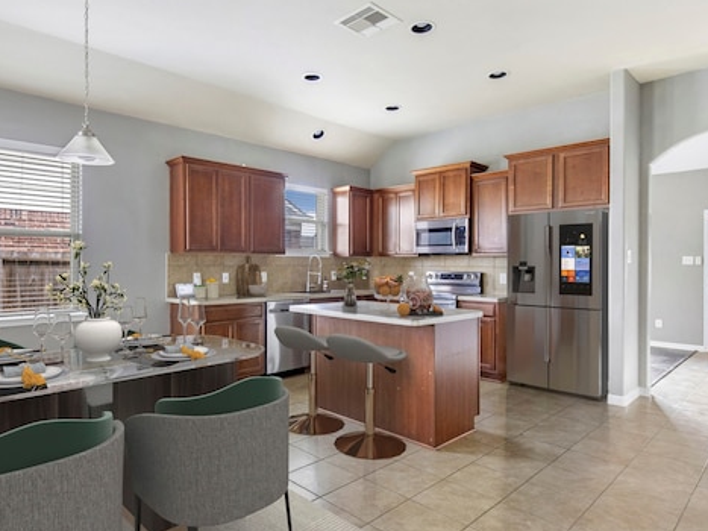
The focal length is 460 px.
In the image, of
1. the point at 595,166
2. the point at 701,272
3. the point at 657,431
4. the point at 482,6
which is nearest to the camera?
the point at 482,6

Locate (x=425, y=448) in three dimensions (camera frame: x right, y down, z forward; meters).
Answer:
(0.50, 1.32, 3.43)

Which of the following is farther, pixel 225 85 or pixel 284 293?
pixel 284 293

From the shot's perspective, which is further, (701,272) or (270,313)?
(701,272)

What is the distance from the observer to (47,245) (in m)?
4.06

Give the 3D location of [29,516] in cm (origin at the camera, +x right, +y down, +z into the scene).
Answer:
(-90, 69, 122)

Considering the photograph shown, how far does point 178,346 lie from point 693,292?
7947 mm

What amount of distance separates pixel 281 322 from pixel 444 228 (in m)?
2.40

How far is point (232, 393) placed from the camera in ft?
6.84

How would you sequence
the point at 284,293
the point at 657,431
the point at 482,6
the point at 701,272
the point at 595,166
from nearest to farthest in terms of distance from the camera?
the point at 482,6 < the point at 657,431 < the point at 595,166 < the point at 284,293 < the point at 701,272

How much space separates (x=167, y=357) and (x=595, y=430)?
11.2 feet

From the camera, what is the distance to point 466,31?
360 centimetres

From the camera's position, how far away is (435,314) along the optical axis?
346 cm

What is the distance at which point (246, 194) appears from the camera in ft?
17.2

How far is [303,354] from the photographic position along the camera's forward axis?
5.59m

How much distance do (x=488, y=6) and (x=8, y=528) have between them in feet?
12.2

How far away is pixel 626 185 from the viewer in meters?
4.60

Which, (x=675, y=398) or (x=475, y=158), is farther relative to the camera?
(x=475, y=158)

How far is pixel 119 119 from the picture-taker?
446cm

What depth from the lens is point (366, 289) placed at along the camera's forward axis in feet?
23.2

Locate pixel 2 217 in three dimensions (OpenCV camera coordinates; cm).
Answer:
(-308, -42, 378)

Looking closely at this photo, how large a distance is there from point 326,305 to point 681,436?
9.65 ft

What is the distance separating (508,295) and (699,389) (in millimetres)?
2199
